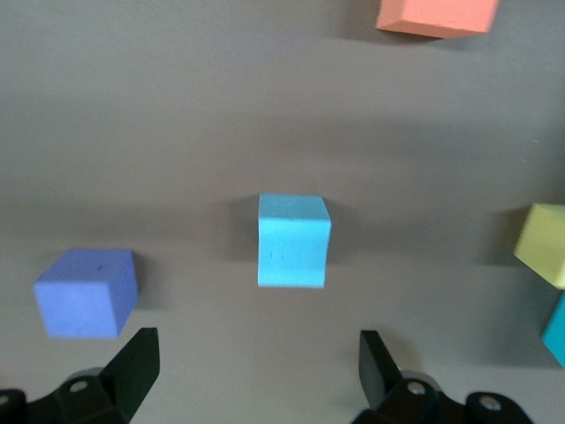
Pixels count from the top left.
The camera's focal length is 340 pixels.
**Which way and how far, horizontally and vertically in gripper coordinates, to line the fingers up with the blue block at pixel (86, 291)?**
It's 159 millimetres left and 23 millimetres down in the gripper's frame.

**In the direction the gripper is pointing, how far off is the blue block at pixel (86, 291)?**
128 millimetres from the fingertips.

